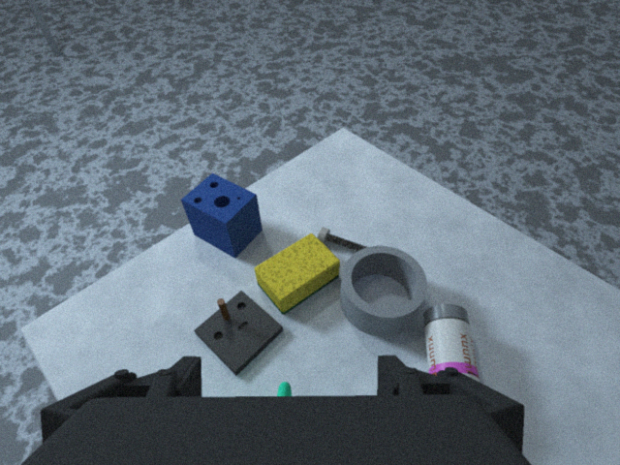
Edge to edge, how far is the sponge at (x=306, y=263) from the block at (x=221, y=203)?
5 cm
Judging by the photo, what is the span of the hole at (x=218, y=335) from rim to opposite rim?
1 cm
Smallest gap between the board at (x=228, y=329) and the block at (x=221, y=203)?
6 cm
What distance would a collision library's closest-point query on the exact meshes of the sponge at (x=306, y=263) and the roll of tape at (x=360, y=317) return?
1 cm
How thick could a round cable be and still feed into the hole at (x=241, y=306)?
1 cm
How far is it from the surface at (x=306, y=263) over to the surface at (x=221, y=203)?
14 cm
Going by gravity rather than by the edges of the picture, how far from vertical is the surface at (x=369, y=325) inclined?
0°
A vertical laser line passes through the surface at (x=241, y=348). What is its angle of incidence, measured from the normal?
0°
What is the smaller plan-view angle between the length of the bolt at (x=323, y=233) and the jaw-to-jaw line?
26°
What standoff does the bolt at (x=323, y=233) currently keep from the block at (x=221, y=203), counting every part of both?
8 cm
